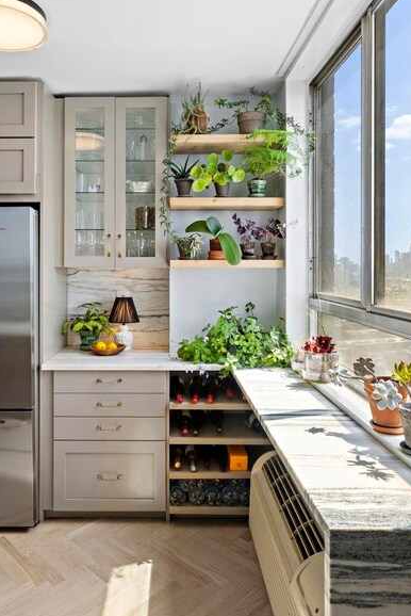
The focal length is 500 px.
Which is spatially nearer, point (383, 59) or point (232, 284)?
point (383, 59)

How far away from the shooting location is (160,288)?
3.32 m

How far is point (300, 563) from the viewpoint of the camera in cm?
175

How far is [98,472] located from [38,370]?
0.66 m

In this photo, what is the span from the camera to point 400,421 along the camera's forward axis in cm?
168

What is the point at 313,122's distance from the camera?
114 inches

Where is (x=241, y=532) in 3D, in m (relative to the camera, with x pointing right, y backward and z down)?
(0.18, -2.83, 1.18)

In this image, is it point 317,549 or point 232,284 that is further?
point 232,284

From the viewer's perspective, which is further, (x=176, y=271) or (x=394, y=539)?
(x=176, y=271)

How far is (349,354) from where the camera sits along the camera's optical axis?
2.46 metres

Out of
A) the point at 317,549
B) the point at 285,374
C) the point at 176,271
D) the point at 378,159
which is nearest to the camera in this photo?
the point at 317,549

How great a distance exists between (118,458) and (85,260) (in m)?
1.16

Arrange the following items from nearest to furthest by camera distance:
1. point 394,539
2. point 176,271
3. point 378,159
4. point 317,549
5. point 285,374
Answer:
1. point 394,539
2. point 317,549
3. point 378,159
4. point 285,374
5. point 176,271

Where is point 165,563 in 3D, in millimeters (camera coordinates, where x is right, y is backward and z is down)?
(-199, -2520, 1209)

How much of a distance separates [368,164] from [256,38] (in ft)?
2.78

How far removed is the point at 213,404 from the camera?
2851 millimetres

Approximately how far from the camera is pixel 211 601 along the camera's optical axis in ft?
7.41

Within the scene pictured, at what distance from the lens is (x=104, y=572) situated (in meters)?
2.43

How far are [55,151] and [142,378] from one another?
1.46 meters

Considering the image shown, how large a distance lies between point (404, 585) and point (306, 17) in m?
2.10

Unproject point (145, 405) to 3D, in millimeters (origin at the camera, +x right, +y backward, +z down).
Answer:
(-340, -2831, 530)

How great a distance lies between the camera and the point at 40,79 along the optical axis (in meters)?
2.72

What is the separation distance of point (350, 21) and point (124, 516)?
277 cm
